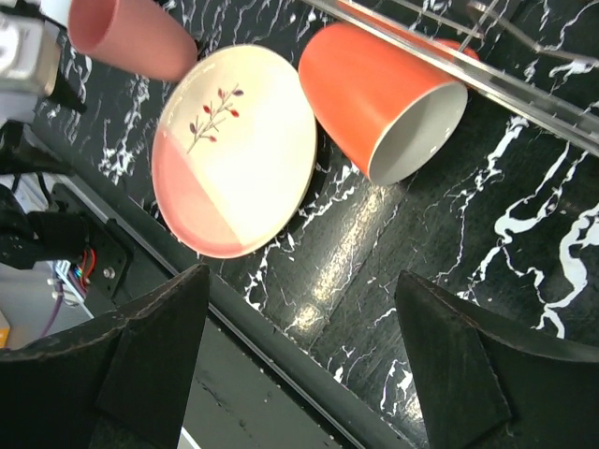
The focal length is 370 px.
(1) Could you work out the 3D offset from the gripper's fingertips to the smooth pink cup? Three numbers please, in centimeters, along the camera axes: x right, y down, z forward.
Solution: (-15.4, -19.4, 17.7)
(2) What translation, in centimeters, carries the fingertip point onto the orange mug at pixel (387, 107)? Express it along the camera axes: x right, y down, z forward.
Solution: (5.2, -9.1, 6.7)
